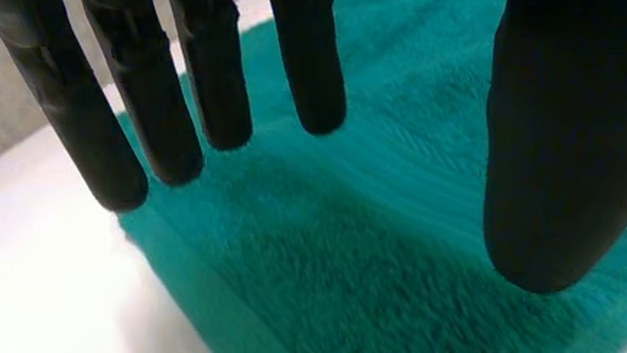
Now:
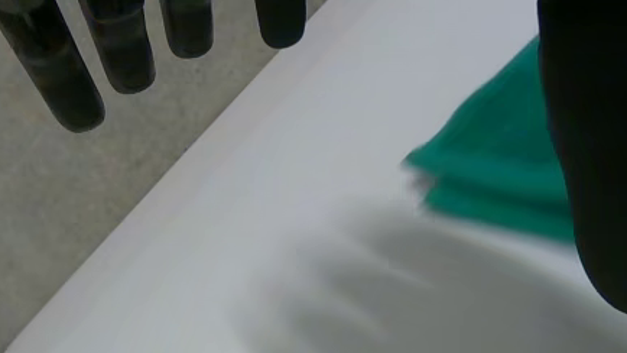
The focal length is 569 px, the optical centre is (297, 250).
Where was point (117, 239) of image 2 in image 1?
out of view
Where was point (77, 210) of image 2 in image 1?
out of view
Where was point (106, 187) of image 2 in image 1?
out of view
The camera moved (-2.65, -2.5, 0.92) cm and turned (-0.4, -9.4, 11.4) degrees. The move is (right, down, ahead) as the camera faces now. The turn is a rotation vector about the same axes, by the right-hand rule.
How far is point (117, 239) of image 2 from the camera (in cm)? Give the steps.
In image 1: out of view, so can't triangulate
Estimated depth ≈ 58.4 cm
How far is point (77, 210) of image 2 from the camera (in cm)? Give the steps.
In image 1: out of view, so can't triangulate
Estimated depth ≈ 61.8 cm
